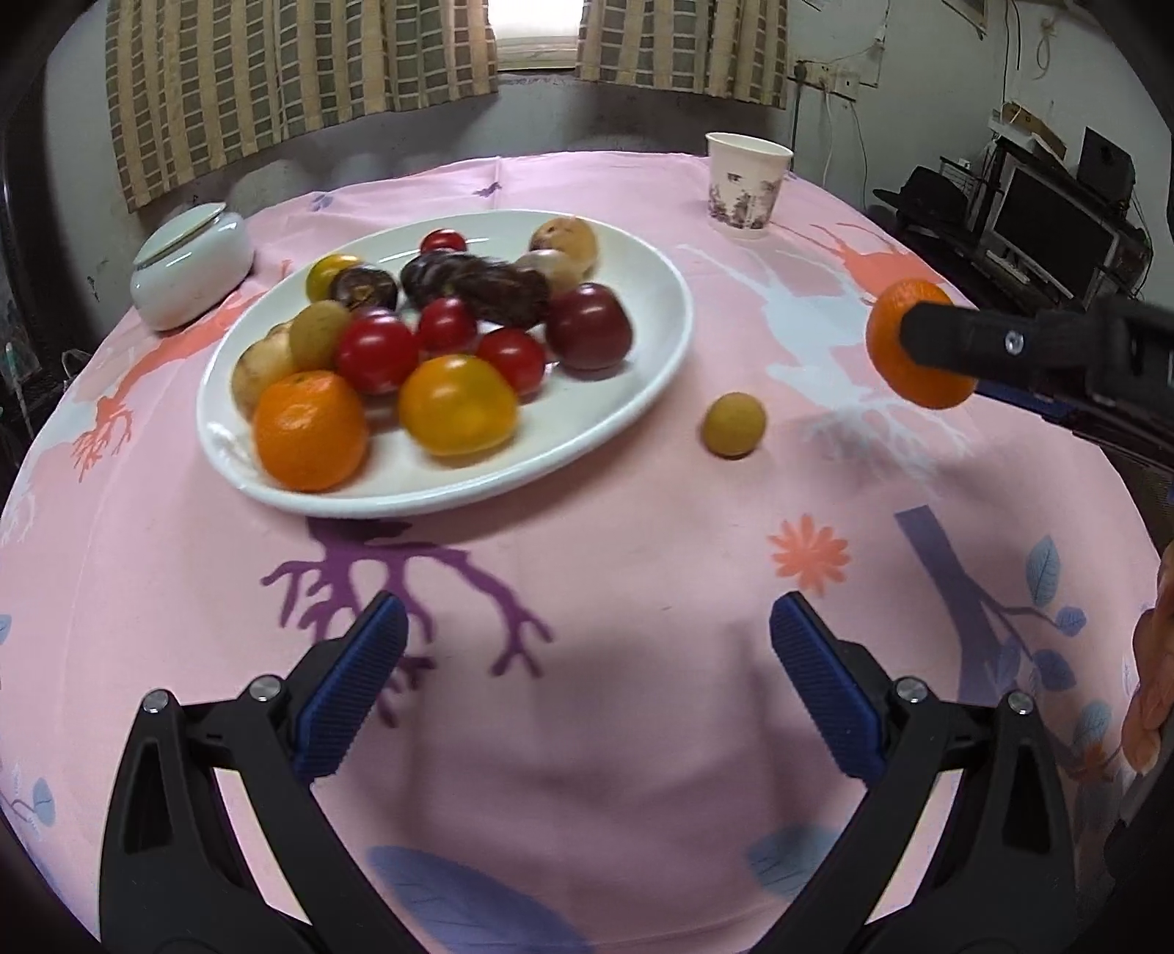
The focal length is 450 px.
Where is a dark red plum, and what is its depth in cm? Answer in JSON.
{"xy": [589, 325], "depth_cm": 17.8}
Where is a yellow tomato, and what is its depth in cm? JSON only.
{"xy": [457, 402], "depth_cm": 14.8}
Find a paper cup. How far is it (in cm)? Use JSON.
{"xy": [747, 182], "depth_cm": 28.9}
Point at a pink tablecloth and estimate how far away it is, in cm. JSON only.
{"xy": [624, 529], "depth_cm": 15.9}
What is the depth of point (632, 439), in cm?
18.6
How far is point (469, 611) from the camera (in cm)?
13.7
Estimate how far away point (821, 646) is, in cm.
8.2
